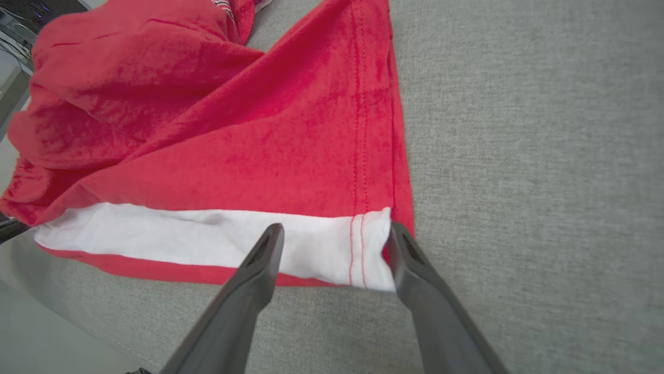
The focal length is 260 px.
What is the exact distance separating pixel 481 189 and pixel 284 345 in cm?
11.0

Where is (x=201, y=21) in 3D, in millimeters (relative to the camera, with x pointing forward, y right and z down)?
(139, -73, -103)

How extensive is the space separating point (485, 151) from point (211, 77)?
0.465 ft

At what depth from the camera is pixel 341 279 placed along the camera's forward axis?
10.2cm

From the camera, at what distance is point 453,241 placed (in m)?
0.103

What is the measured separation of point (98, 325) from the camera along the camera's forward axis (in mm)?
167

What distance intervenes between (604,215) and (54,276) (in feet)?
1.194

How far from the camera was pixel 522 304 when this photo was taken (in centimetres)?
8.9

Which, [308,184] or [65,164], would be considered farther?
[65,164]

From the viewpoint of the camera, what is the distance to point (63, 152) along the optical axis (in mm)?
151

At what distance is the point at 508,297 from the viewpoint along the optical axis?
0.299 feet

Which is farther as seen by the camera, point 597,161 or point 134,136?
point 134,136

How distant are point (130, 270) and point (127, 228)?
0.027 metres

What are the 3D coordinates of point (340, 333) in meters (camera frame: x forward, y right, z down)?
(0.109, 0.004, 0.055)

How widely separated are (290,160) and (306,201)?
2.5 centimetres

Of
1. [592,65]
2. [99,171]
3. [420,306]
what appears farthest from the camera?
[99,171]

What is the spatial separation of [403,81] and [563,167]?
7.9cm

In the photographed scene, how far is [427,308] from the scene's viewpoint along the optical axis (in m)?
0.071

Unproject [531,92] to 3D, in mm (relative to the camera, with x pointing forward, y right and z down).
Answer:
(106, 86, -49)

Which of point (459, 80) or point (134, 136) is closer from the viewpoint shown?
point (459, 80)

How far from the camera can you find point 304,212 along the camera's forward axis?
122 mm

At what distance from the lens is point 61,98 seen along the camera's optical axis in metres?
0.136

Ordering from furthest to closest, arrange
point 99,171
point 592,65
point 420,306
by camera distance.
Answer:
point 99,171, point 592,65, point 420,306
